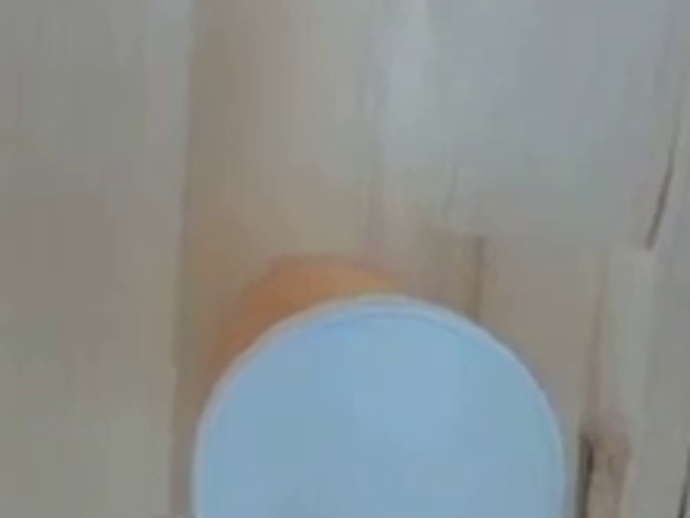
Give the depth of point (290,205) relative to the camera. 7.1 in
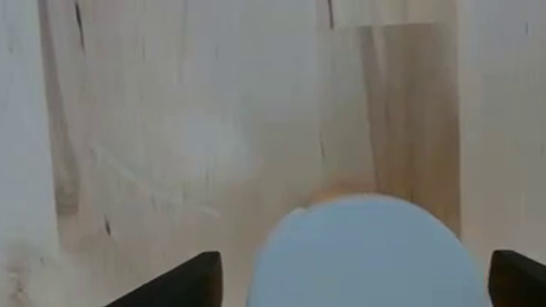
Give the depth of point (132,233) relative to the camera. 6.3 in
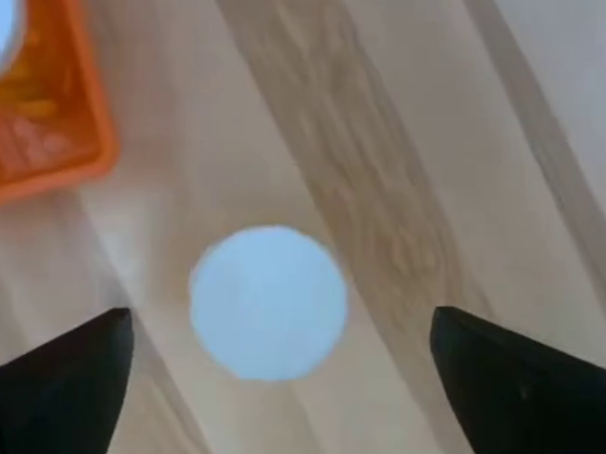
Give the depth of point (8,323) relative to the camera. 7.5 in
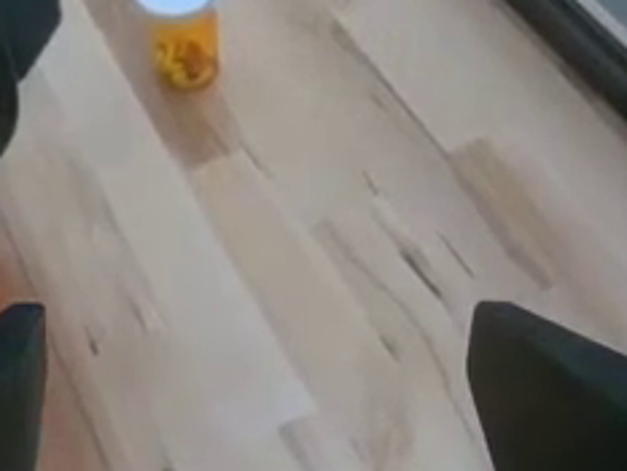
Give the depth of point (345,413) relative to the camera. 16.1 in
